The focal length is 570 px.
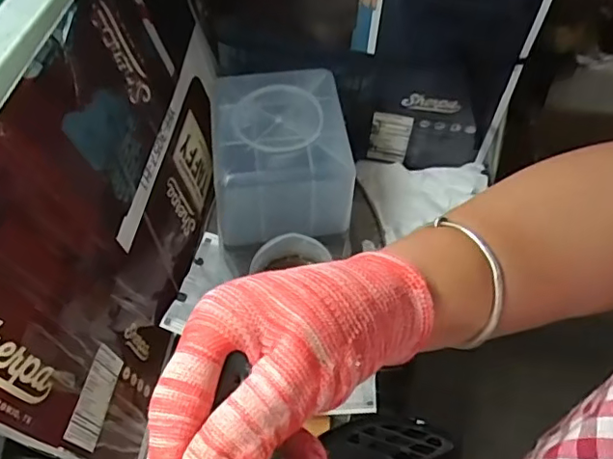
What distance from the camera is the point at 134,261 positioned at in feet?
1.736

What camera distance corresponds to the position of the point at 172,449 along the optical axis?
18.7cm

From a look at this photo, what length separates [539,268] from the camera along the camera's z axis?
282 mm

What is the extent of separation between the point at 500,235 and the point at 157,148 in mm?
385

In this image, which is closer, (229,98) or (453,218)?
(453,218)

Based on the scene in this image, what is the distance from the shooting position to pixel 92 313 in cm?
50.8

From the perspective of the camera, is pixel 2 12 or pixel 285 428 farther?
pixel 2 12

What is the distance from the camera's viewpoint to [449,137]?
67.8cm

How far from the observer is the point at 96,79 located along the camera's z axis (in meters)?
0.457

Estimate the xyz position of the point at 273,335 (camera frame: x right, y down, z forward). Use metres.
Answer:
(-0.012, 0.039, 0.210)

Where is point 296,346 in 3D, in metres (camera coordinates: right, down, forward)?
(-0.004, 0.042, 0.204)

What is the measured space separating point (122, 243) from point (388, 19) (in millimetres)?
330

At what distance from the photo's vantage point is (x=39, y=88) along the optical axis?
399 millimetres

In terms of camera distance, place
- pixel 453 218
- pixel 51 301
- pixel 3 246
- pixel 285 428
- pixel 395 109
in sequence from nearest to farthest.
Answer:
pixel 285 428
pixel 453 218
pixel 3 246
pixel 51 301
pixel 395 109

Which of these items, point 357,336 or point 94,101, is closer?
point 357,336

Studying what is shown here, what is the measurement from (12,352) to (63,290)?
0.064 metres

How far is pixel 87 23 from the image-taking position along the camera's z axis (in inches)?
17.54

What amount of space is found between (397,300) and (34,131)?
0.971 ft

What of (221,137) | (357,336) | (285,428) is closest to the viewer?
(285,428)

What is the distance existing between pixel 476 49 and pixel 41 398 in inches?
19.97

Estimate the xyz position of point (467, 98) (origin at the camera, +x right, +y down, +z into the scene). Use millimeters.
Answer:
(174, -142, 630)

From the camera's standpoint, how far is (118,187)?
49.5cm

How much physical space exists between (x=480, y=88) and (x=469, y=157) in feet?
0.325
